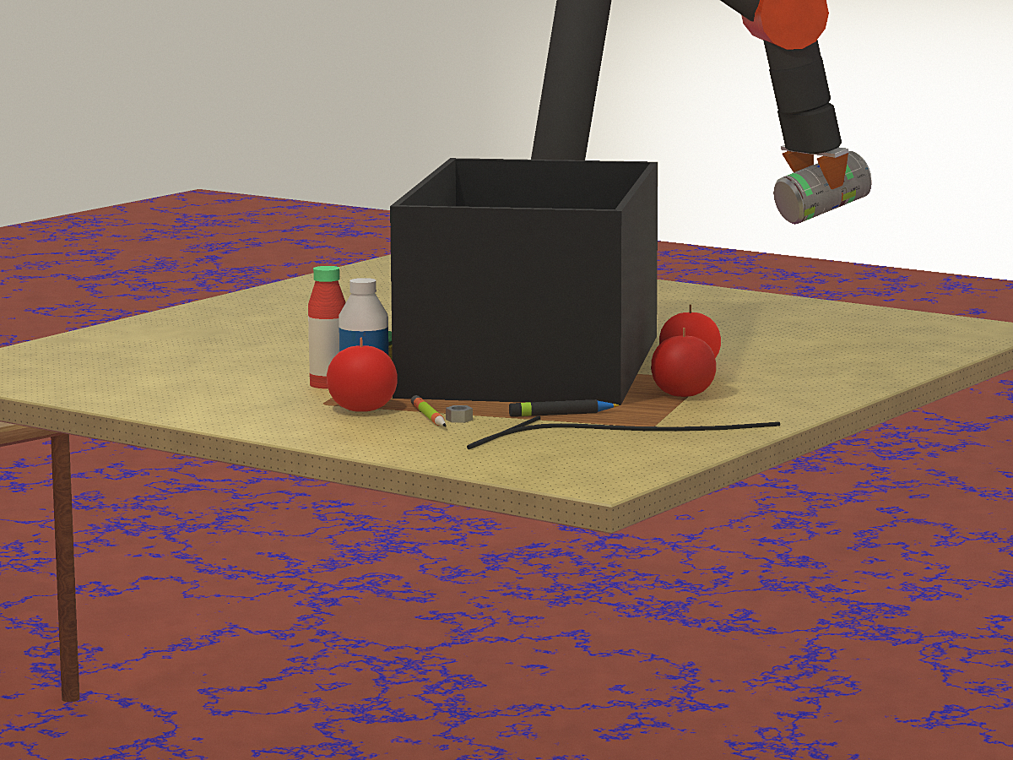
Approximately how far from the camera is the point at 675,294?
3.80m

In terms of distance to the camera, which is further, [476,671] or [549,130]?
[476,671]

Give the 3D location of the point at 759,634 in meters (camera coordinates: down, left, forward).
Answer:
(0.427, -0.424, 4.731)

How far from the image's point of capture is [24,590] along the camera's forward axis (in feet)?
16.40

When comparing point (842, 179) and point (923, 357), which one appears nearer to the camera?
point (923, 357)

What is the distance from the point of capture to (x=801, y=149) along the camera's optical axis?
12.358 feet

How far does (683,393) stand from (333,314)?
41.1 cm

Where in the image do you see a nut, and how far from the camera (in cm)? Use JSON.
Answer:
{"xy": [459, 414], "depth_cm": 308.0}

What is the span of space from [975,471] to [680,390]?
272.4 centimetres

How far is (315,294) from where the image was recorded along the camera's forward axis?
3235 millimetres

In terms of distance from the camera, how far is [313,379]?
10.676ft

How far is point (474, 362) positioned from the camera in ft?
10.41

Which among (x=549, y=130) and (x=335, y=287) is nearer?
(x=335, y=287)

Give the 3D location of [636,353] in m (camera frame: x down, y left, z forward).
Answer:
(-0.031, -0.151, 3.296)

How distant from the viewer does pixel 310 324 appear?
324.4 cm

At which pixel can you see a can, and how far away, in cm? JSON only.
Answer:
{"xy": [816, 192], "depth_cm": 375.8}

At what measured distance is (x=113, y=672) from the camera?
4.55 metres

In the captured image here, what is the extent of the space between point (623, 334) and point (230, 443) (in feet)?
1.52

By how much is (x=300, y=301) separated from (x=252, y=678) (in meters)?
0.97
